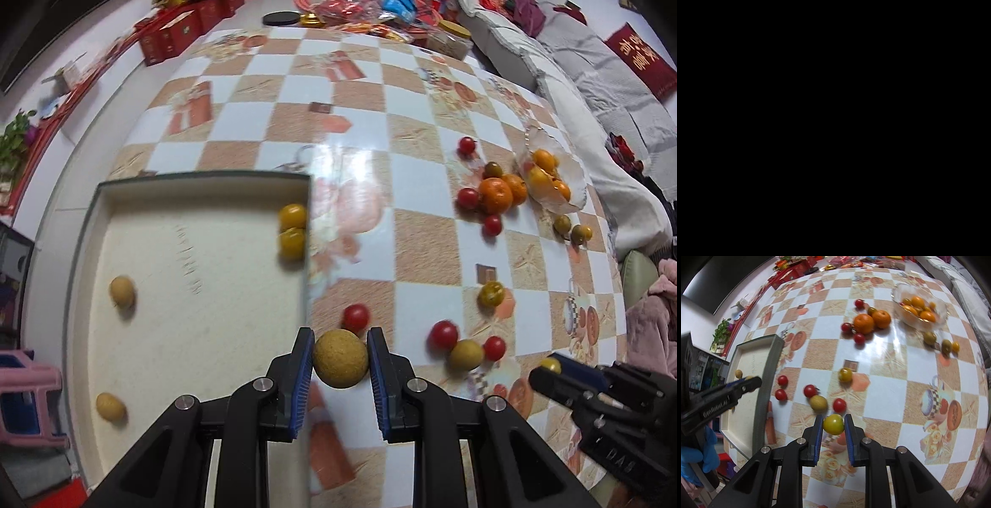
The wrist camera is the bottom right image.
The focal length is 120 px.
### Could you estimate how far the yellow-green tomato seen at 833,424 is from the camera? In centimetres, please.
around 11.2 centimetres

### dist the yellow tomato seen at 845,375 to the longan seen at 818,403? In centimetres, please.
around 5.7 centimetres

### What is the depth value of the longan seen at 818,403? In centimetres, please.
around 17.2 centimetres

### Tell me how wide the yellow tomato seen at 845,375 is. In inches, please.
around 0.9 inches

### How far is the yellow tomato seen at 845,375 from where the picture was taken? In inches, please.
around 6.9 inches

